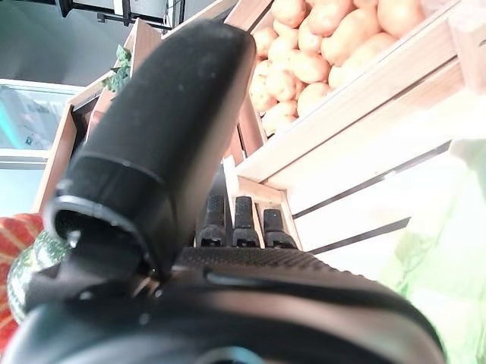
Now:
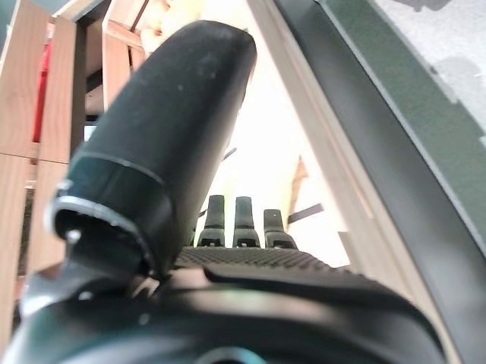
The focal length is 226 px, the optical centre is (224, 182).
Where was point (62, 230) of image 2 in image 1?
on the gripper
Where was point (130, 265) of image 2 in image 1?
on the gripper
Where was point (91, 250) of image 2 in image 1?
on the gripper
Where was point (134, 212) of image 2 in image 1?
on the gripper
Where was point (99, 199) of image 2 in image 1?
on the gripper
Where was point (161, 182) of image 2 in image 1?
on the gripper
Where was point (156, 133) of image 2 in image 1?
on the gripper
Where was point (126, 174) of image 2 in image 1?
on the gripper
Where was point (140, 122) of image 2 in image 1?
on the gripper
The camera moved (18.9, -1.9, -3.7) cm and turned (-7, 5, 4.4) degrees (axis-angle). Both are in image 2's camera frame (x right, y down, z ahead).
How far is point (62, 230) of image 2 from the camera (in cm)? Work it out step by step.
Match in image 1: it moves with the camera, so can't triangulate
Estimated depth ≈ 5.6 cm
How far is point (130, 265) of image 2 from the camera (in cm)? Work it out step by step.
Match in image 1: it moves with the camera, so can't triangulate
Estimated depth ≈ 5.3 cm
